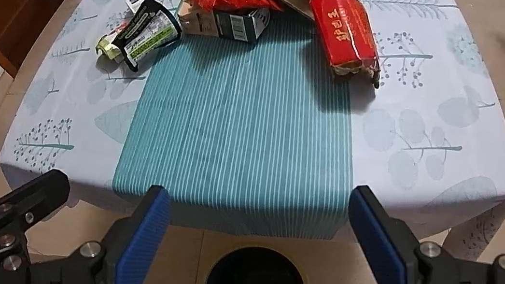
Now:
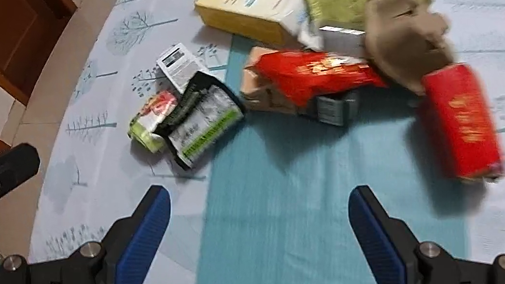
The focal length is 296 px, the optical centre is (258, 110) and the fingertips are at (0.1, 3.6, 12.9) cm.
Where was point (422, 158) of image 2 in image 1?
[314, 65]
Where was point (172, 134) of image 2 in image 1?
[126, 45]
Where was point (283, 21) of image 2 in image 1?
out of view
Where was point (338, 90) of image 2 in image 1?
[239, 6]
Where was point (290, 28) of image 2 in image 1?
out of view
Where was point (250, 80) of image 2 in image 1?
[186, 9]
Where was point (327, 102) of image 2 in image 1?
[236, 19]
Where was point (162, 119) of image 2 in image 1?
[121, 33]
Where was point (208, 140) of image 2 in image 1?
[149, 47]
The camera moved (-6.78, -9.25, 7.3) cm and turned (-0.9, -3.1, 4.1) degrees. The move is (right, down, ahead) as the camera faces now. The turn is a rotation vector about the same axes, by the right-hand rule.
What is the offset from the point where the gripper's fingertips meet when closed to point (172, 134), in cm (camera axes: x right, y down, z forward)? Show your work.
Same point in image 1: (126, 45)
Lens distortion: too large to triangulate
Depth by eye ≈ 25.3 cm
Right of the camera ≈ -7.6 cm
Down from the camera ≈ 2.1 cm
Offset = (right, down, depth) - fingertips = (-7.6, 2.1, 25.3) - (0.1, 3.6, 12.9) = (-7.7, -1.5, 12.4) cm
Between the fingers? no
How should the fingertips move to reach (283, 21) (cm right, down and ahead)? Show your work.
Same point in image 1: out of view, so can't triangulate
Depth by eye ≈ 27.4 cm
Right of the camera ≈ 2.4 cm
Down from the camera ≈ -8.5 cm
Offset = (right, down, depth) - fingertips = (2.4, -8.5, 27.4) - (0.1, 3.6, 12.9) = (2.3, -12.1, 14.5) cm
Between the fingers? no
